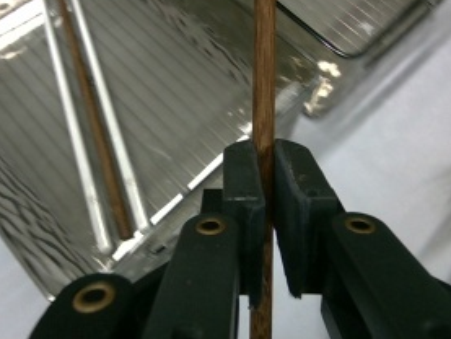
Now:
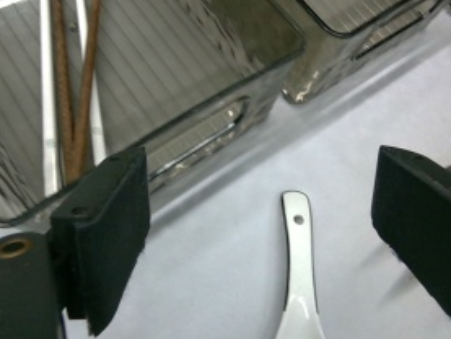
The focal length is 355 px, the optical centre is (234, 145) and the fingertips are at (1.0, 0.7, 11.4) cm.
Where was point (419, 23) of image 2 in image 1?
[427, 15]
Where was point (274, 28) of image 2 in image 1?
[287, 60]
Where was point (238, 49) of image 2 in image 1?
[250, 75]
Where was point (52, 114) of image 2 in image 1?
[88, 171]
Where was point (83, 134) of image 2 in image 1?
[118, 187]
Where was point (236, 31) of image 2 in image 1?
[246, 60]
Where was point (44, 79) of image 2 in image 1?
[73, 137]
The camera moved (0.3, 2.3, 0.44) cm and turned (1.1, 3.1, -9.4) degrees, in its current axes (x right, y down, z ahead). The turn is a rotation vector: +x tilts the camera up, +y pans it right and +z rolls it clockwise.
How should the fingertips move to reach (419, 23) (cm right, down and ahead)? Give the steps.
Match in image 1: (427, 15)
Lens distortion: small
Corrected for the turn = (427, 15) rotated by (-1.1, -3.1, 9.4) degrees = (419, 57)
Disparity in y = 57 - 23 = 34 px
Pixels from centre = 57 - 145 = -88 px
Depth = (focal length * move down - pixels from centre * move ahead) / disparity = (355 * 2.3 - (-88) * 0.44) / 34 = (816.5 - (-38.72)) / 34 = 855.22 / 34 = 25.2 cm
Right of the camera = (x - centre x) * depth / focal length = (419 - 234) * 25.2 / 355 = 13.1 cm
Down from the camera = (y - centre y) * depth / focal length = (23 - 145) * 25.2 / 355 = -8.7 cm
Offset = (right, down, depth) - fingertips = (13.1, -8.7, 25.2) - (1.0, 0.7, 11.4) = (12.1, -9.4, 13.8) cm
Between the fingers? no
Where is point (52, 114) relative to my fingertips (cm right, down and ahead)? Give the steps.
Match in image 1: (88, 171)
Lens distortion: small
Corrected for the turn = (88, 171) rotated by (-1.1, -3.1, 9.4) degrees = (62, 152)
Disparity in y = 152 - 114 = 38 px
Pixels from centre = 152 - 145 = 7 px
Depth = (focal length * move down - pixels from centre * move ahead) / disparity = (355 * 2.3 - 7 * 0.44) / 38 = (816.5 - 3.08) / 38 = 813.42 / 38 = 21.4 cm
Right of the camera = (x - centre x) * depth / focal length = (52 - 234) * 21.4 / 355 = -11.0 cm
Down from the camera = (y - centre y) * depth / focal length = (114 - 145) * 21.4 / 355 = -1.9 cm
Offset = (right, down, depth) - fingertips = (-11.0, -1.9, 21.4) - (1.0, 0.7, 11.4) = (-12.0, -2.6, 10.0) cm
Between the fingers? no
